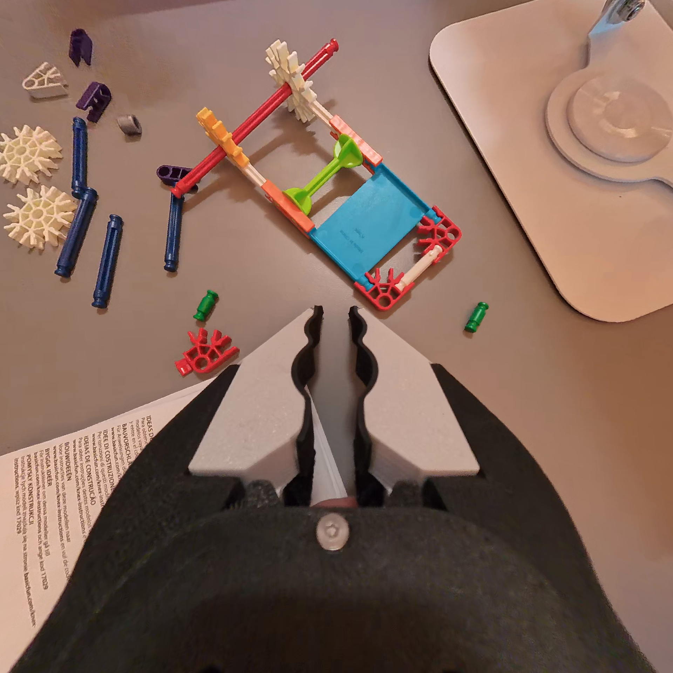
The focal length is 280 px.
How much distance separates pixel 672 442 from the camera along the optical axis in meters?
0.14

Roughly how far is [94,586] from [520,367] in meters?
0.18

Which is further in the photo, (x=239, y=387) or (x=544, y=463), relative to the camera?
(x=544, y=463)

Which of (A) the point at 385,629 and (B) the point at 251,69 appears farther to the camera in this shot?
(B) the point at 251,69

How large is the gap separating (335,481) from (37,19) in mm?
366

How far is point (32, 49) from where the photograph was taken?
0.634 feet

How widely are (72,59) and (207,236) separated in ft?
0.55

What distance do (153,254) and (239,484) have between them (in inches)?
6.13

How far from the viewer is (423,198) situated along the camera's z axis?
0.568 ft

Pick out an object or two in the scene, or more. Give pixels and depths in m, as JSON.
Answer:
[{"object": "loose red connector", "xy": [206, 351], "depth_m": 0.153}, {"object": "blue panel", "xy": [364, 229], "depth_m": 0.161}, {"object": "pale board", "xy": [528, 218], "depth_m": 0.167}, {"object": "printed leaflet", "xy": [54, 491], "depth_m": 0.121}, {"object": "red corner connector", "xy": [382, 291], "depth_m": 0.160}]

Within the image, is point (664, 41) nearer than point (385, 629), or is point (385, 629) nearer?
point (385, 629)

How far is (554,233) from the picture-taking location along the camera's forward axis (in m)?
0.17

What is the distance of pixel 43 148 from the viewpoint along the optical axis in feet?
0.56

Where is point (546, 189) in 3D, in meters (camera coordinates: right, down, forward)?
(0.127, -0.089, 0.171)

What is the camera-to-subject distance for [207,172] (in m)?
0.17

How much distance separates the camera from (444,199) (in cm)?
17.3

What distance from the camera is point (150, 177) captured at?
0.17 m

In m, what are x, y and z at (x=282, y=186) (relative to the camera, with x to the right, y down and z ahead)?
(-0.033, -0.093, 0.174)
